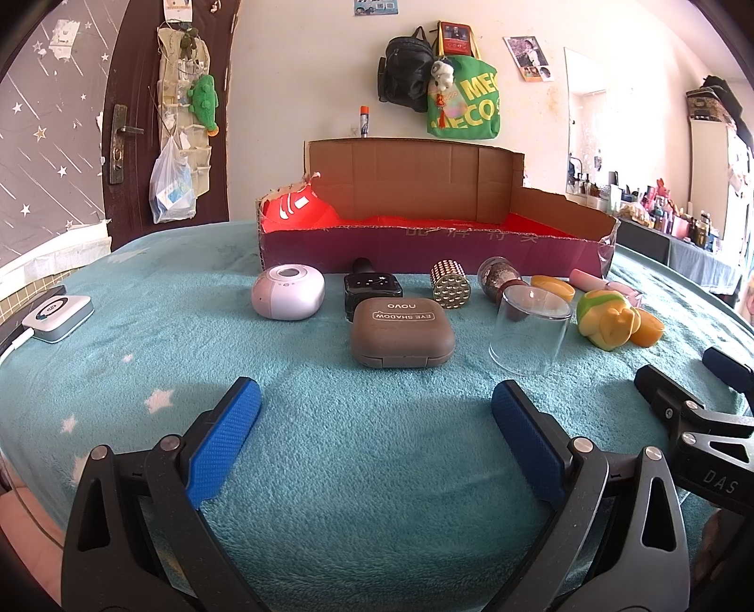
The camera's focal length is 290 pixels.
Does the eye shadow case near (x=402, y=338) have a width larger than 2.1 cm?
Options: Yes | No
Yes

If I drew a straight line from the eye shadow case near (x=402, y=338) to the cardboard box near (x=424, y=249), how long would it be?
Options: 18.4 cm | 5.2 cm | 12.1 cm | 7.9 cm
12.1 cm

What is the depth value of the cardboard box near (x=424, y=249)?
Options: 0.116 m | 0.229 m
0.229 m

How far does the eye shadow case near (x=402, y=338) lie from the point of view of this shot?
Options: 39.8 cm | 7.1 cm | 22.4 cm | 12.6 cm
12.6 cm

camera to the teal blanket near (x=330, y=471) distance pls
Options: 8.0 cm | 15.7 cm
8.0 cm

